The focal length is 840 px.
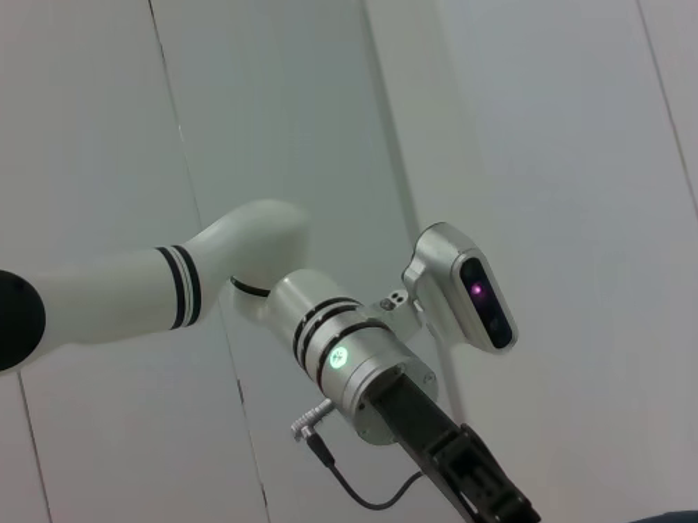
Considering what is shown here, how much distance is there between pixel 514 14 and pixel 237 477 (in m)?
0.76

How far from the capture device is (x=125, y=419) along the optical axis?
1.21 m

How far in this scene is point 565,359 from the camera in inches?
37.16

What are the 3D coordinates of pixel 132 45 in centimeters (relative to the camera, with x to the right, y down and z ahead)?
(-31.7, -31.8, 122.2)

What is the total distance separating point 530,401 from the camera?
1052 mm

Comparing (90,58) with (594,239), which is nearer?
(594,239)

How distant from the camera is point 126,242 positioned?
121.0 cm

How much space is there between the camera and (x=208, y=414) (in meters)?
1.23

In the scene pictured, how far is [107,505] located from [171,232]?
39.9cm

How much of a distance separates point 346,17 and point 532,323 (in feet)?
1.88

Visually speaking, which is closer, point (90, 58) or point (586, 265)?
point (586, 265)

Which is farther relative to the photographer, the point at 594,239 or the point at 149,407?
the point at 149,407

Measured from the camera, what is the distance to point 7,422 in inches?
46.41

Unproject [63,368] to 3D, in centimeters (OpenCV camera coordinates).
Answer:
(-40.7, 15.2, 119.5)

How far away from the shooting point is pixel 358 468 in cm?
126.7

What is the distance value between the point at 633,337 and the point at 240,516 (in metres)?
0.68

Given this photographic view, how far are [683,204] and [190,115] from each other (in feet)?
2.50

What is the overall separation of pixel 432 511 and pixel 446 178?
20.68 inches

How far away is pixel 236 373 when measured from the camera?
1242 millimetres

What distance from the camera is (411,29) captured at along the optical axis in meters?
1.12

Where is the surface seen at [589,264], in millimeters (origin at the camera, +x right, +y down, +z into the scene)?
(238, 3, 847)
